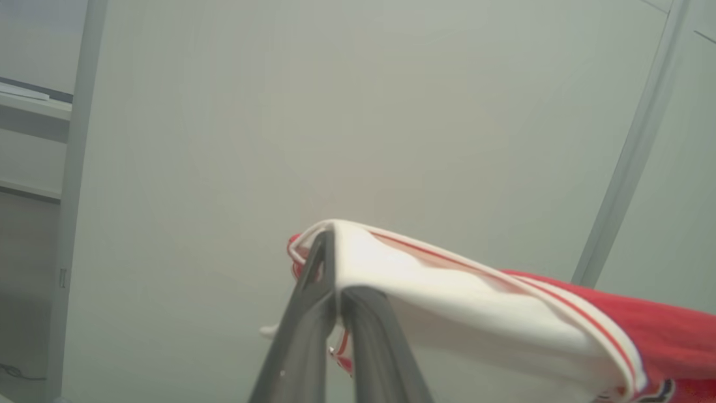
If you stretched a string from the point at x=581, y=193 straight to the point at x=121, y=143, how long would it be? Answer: 71.6 centimetres
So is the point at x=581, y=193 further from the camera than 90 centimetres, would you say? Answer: No
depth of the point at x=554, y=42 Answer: 48.5 centimetres
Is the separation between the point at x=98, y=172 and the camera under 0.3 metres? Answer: No
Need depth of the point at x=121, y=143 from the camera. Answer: 42.0 centimetres
